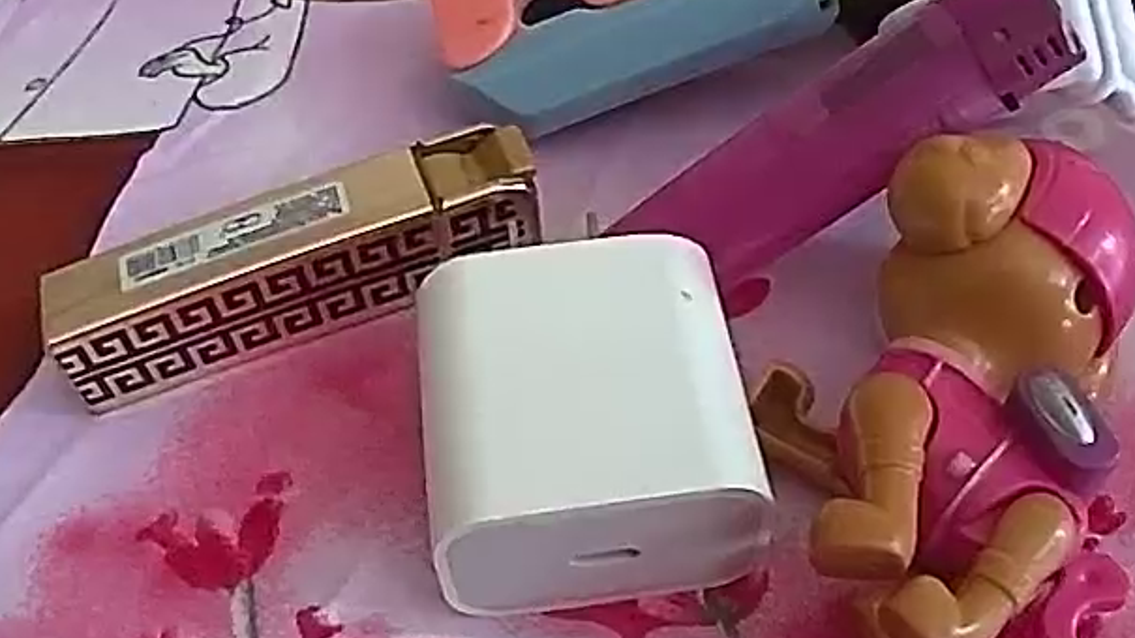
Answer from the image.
the white charger cube at (578, 374) width (real): 3.9 centimetres.
depth reading for the gold patterned box at (317, 256): 16.1 centimetres.
